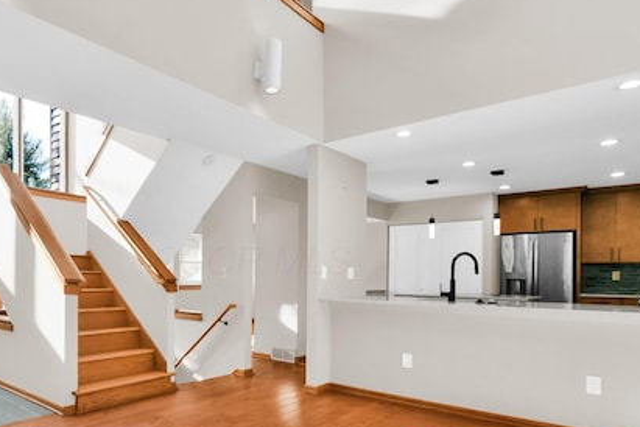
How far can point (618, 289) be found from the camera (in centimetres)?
678

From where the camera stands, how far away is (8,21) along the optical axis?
2.26m

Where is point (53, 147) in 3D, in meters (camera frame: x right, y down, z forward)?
(-5.17, -1.30, 8.15)

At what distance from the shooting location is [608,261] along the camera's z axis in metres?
6.57

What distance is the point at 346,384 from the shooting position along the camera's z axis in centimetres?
459

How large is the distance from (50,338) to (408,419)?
10.3ft

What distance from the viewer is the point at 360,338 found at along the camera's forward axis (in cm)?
458

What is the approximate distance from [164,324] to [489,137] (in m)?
3.62

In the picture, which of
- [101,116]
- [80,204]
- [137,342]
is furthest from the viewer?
[80,204]

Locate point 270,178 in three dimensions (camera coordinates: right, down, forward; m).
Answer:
(-0.67, -0.44, 5.79)

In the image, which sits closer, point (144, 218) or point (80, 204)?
point (144, 218)

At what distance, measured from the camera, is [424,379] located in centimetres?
422

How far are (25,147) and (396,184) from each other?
6.76m

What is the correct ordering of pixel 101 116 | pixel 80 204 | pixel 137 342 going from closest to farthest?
1. pixel 101 116
2. pixel 137 342
3. pixel 80 204

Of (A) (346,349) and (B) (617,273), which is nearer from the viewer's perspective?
(A) (346,349)

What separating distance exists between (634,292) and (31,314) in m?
7.42

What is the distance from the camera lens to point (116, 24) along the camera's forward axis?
2.68m

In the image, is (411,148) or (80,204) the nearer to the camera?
(411,148)

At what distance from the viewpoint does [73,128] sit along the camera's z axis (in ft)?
26.5

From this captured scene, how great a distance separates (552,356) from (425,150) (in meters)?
2.25

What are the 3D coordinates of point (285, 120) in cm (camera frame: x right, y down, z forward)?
(-33, -82, 411)

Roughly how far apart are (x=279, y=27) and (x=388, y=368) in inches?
131

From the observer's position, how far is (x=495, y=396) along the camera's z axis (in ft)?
12.9
